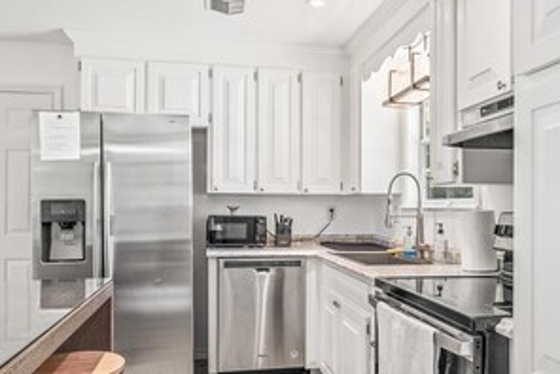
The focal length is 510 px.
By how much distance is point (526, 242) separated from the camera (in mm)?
1163

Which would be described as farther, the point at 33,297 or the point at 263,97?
the point at 263,97

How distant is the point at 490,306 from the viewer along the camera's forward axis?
146 centimetres

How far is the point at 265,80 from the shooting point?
13.3 ft

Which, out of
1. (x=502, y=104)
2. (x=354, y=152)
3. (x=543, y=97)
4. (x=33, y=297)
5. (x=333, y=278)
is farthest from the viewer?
(x=354, y=152)

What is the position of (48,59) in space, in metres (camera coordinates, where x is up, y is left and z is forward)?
(1.03, 1.87, 4.29)

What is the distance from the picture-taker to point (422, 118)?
3552 mm

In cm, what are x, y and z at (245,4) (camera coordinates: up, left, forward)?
(116, 21, 334)

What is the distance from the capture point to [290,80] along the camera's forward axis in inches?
161

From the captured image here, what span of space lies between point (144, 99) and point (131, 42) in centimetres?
43

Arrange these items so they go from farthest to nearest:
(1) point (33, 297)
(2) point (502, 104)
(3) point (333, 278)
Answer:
(3) point (333, 278)
(2) point (502, 104)
(1) point (33, 297)

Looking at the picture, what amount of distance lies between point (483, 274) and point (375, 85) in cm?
202

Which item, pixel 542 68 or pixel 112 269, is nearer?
pixel 542 68

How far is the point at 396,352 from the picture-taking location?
1782 millimetres

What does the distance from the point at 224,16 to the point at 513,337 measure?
9.57ft

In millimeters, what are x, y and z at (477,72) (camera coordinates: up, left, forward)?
(475, -830, 2120)

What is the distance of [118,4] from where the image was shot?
11.2 feet

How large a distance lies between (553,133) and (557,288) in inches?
13.0

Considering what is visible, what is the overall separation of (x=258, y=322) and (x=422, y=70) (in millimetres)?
1987

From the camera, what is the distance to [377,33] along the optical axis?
11.3 ft

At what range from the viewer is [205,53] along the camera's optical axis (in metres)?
3.98

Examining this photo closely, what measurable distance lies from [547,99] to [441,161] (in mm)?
1338

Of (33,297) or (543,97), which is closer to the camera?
(543,97)
